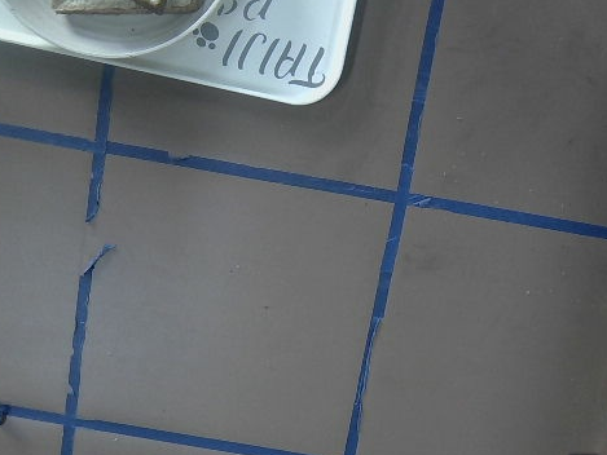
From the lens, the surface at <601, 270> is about 18.7 inches away.
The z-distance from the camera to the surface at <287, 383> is 20.0 inches.
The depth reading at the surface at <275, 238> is 19.3 inches.
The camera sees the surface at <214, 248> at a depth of 19.4 inches.
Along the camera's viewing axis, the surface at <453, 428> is 19.8 inches out.
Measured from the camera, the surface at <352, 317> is 19.5 inches away.
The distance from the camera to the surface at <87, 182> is 19.4 inches.
